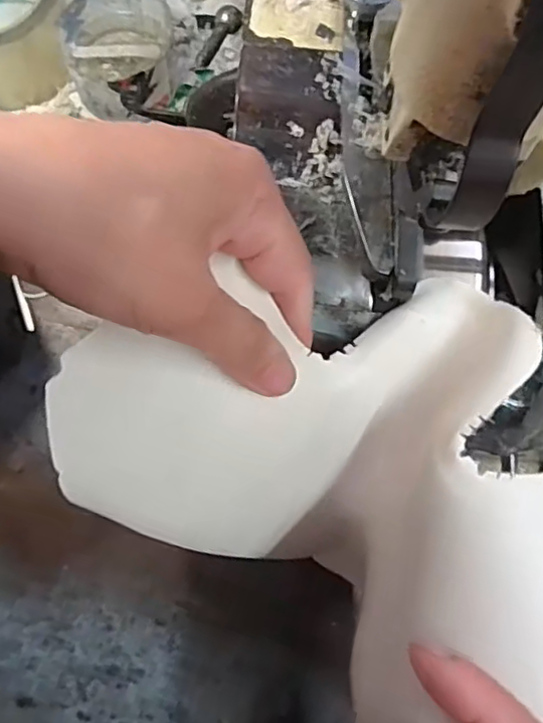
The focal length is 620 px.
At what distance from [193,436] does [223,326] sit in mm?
54

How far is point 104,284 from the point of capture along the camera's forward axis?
15.6cm

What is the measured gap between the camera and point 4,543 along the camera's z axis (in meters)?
0.355

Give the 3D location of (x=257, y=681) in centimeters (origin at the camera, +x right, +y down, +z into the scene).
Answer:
(-0.7, 16.3, 34.2)

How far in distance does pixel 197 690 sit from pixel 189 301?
0.257 m

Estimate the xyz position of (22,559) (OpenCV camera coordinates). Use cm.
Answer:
(-13.6, 10.6, 35.3)

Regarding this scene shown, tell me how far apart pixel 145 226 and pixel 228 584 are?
0.240m

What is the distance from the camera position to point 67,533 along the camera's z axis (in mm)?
356

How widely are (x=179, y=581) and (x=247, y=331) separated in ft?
0.711

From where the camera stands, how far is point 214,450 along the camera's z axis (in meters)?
0.220

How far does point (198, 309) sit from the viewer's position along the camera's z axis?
168mm

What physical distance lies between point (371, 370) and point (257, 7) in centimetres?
16.6

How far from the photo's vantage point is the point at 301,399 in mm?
220

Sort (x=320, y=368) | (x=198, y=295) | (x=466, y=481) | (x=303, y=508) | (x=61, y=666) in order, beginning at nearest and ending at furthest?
(x=198, y=295)
(x=466, y=481)
(x=320, y=368)
(x=303, y=508)
(x=61, y=666)

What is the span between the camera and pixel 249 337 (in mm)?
188

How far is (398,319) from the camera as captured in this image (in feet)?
0.757

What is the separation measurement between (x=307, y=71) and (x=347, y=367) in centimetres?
12.9

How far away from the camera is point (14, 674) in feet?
1.111

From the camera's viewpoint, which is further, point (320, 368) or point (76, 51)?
point (76, 51)

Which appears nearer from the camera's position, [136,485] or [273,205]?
[273,205]

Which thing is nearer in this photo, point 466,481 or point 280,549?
point 466,481

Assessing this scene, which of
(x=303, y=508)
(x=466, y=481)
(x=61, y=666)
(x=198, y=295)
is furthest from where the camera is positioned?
(x=61, y=666)

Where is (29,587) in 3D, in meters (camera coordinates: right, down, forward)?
(-0.131, 0.120, 0.351)
